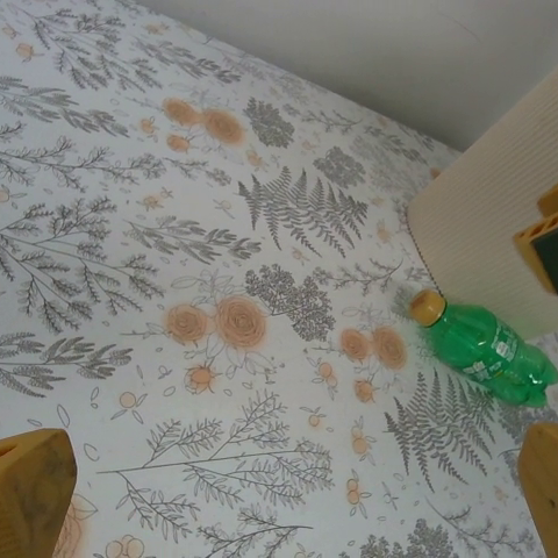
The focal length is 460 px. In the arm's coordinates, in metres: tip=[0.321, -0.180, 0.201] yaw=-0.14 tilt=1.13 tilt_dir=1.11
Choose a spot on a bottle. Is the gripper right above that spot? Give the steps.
Bottle: pixel (484, 355)
Spot straight below the gripper: (92, 529)
Gap right in the picture ≈ 0.288 m
Gap up in the picture ≈ 0.142 m
Picture right, in the arm's axes = (cos(yaw), sin(yaw)) = (cos(-0.14), sin(-0.14)) = (0.990, -0.140)
Picture up, in the arm's axes = (-sin(yaw), cos(yaw)) = (0.140, 0.990)
Move = gap right × picture right + gap up × picture up = 0.288 × (0.990, -0.140) + 0.142 × (0.140, 0.990) = (0.305, 0.100) m
New position = tip + move = (0.321, -0.180) + (0.305, 0.100) = (0.626, -0.080) m
Length of the move = √(0.305² + 0.100²) = 0.321 m
Lined up (within 0.02 m)? 0.321 ≥ 0.02, so no
